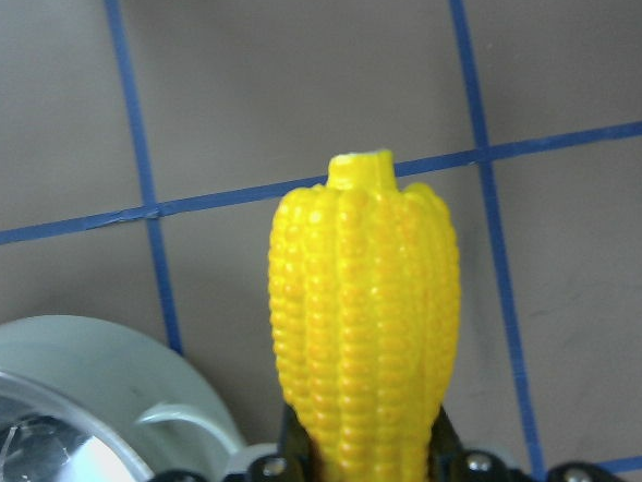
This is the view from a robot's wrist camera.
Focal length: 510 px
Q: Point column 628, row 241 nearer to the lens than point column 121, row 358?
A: no
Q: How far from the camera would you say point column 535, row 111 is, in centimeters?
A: around 35.2 centimeters
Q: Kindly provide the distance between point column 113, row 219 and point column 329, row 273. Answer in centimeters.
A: around 29.1 centimeters
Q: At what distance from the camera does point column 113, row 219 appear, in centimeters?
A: around 36.6 centimeters
